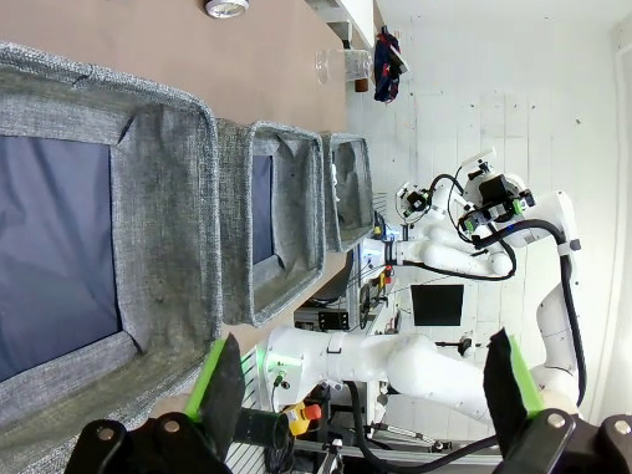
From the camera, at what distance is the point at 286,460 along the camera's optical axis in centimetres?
109.6

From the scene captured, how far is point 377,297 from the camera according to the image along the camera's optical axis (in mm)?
2396

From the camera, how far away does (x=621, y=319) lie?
10.110 feet

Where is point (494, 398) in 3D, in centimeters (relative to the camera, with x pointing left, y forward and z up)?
(-5.2, 12.0, -4.8)

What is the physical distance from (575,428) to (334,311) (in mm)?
2038

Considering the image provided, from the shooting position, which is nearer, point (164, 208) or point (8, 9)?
point (8, 9)

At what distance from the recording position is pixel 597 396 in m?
3.38

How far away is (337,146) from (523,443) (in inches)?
37.87

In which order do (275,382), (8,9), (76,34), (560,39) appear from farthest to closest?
(560,39) > (275,382) > (76,34) > (8,9)

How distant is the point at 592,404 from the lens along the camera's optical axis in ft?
11.18

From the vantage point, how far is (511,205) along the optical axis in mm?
817

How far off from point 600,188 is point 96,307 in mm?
3748

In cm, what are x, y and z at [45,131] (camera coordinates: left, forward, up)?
(19.4, 27.6, 7.4)

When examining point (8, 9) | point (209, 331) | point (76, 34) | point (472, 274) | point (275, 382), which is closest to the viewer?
point (8, 9)

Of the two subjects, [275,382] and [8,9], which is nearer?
[8,9]

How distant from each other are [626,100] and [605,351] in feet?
7.08

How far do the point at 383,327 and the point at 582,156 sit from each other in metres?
2.17

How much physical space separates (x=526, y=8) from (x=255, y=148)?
3.19 m

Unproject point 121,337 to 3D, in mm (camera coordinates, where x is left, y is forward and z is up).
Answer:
(169, 360, -87)

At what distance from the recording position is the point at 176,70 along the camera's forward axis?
0.44 meters

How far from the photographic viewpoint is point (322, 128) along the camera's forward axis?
96.6 centimetres

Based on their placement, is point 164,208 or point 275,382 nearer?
point 164,208

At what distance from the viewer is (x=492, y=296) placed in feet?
11.69
